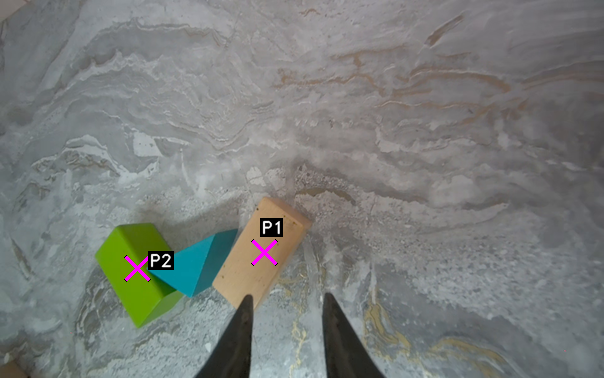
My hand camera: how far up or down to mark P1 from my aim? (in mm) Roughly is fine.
Up: 5 mm.
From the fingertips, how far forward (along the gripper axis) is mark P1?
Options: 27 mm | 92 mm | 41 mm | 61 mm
27 mm
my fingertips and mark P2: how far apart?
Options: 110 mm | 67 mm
110 mm
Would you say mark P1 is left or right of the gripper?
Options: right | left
left
